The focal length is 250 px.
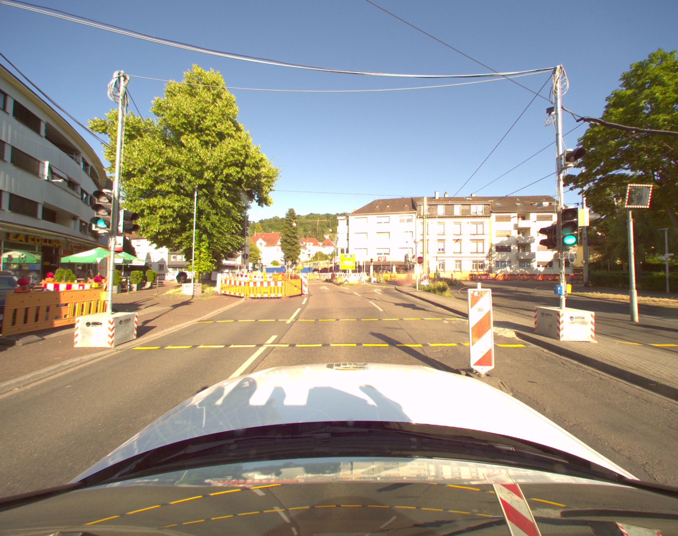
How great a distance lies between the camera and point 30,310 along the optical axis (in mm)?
5880

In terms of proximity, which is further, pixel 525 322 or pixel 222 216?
pixel 222 216

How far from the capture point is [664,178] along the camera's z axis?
12381 millimetres

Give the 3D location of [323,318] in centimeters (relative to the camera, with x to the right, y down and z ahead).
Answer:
(-65, 167, 818)

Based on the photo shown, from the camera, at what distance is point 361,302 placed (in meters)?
12.2

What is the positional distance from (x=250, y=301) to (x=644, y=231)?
31684mm

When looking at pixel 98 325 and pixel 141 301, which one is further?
pixel 141 301

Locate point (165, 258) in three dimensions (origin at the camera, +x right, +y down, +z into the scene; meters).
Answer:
(-42.90, -1.91, 61.16)

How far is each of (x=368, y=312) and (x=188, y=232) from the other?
12.5 m

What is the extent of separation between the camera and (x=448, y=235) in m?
46.1

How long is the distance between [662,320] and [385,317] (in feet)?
31.0

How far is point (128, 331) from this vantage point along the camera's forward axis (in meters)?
5.79

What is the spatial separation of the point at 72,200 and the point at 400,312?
26370mm

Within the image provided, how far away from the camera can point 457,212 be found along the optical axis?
46233mm

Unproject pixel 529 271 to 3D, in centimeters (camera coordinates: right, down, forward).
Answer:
(3277, 77, 4485)

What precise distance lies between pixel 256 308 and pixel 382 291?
1102 centimetres

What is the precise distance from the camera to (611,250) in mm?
25222

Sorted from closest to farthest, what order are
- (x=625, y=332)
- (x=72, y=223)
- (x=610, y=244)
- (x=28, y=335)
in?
(x=28, y=335), (x=625, y=332), (x=72, y=223), (x=610, y=244)

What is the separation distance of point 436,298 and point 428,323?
6.32 meters

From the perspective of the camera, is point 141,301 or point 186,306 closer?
point 186,306

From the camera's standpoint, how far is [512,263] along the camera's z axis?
45225 mm

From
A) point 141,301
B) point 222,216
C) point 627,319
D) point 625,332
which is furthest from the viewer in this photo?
point 222,216

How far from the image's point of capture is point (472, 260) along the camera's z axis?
45.7m
